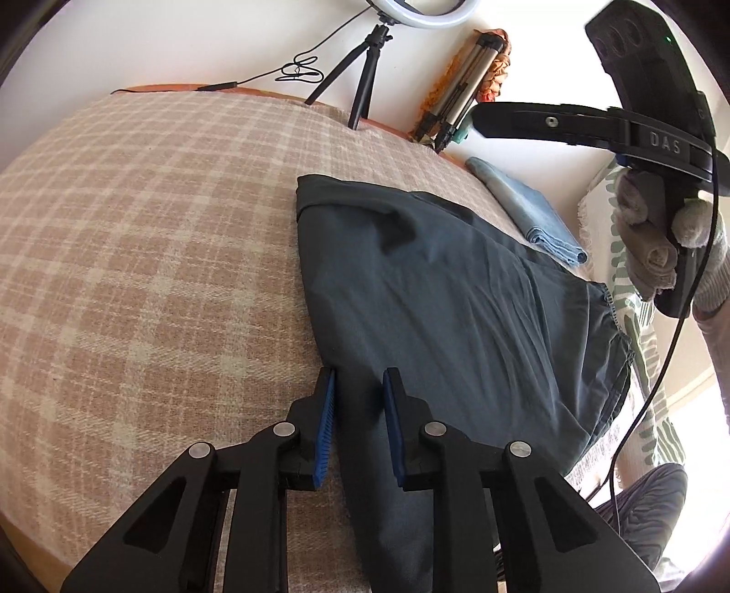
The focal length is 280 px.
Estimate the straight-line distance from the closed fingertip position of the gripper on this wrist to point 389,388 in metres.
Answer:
0.027

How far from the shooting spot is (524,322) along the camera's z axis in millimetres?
217

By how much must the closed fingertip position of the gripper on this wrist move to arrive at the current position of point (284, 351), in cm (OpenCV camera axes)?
(-3.7, -1.2, 0.0)

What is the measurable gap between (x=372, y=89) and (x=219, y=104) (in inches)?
11.75

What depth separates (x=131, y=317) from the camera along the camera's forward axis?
0.103m

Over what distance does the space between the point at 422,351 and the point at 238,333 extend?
101 mm

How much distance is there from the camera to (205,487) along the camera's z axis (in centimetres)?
5.1

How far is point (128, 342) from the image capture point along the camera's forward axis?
0.096m

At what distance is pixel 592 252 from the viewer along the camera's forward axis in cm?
58.6

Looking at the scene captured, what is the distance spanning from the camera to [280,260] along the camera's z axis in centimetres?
16.3

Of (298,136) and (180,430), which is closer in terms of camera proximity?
(180,430)

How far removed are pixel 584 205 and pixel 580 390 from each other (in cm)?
70.7

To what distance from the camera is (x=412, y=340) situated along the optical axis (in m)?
0.160

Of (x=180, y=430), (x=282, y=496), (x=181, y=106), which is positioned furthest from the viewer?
(x=181, y=106)

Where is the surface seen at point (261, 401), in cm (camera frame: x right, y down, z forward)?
(-4.4, 4.3, 11.2)

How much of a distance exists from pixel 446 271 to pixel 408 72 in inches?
18.32

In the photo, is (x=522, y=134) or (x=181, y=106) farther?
(x=181, y=106)

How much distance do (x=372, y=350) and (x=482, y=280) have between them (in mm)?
130

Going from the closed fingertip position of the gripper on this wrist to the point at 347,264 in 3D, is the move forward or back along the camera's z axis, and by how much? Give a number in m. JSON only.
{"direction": "forward", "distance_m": 0.034}

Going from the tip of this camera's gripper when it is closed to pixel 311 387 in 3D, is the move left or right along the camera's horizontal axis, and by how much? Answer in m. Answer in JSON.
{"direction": "left", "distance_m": 0.023}

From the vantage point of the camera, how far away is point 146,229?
0.134 m

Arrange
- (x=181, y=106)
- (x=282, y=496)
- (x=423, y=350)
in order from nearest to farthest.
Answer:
1. (x=282, y=496)
2. (x=423, y=350)
3. (x=181, y=106)

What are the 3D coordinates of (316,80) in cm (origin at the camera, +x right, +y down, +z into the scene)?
(-7.6, -37.5, 36.0)

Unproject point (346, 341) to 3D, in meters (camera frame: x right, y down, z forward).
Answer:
(-0.007, 0.018, 0.133)

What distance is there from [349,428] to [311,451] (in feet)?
0.140

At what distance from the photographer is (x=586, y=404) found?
0.199 m

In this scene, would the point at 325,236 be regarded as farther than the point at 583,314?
No
